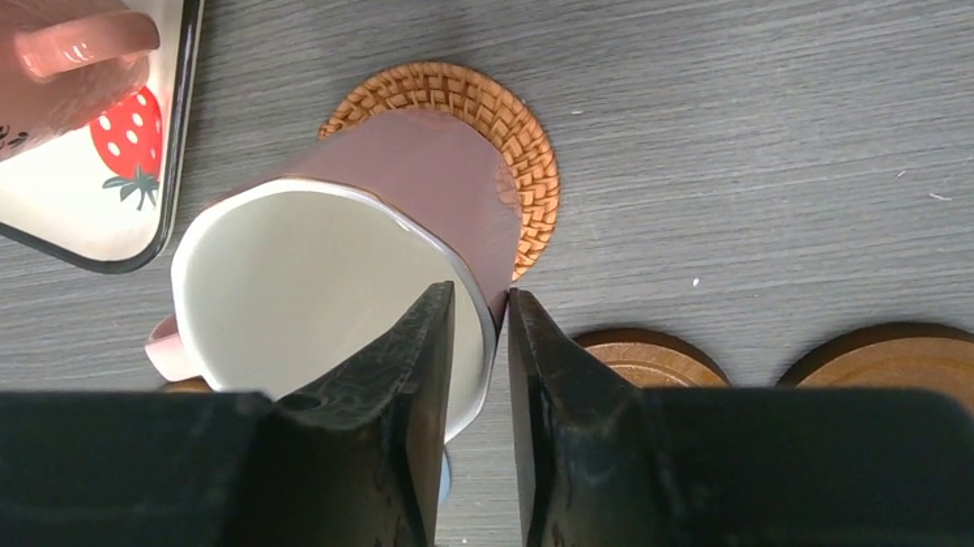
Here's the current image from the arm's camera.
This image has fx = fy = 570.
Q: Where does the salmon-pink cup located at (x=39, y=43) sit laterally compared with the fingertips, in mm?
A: Left by 132 millimetres.
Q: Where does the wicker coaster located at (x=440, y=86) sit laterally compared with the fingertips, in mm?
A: Left by 16 millimetres.
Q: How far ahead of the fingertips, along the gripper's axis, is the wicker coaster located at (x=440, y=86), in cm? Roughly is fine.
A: About 11 centimetres.
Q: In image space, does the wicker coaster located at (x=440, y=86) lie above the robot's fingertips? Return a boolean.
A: True.
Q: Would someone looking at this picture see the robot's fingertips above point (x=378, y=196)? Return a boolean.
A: False.
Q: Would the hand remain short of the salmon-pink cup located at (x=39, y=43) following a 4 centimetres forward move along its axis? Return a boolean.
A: True
